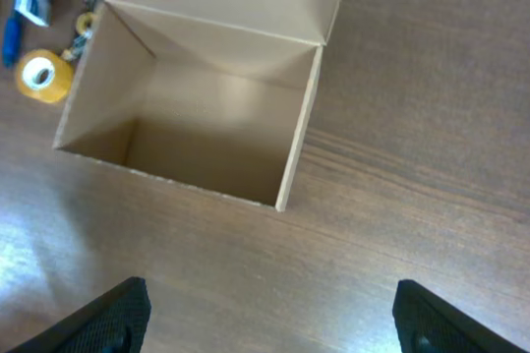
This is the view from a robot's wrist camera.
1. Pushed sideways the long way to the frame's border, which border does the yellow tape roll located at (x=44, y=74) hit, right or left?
right
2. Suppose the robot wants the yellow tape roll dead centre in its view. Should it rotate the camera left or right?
left
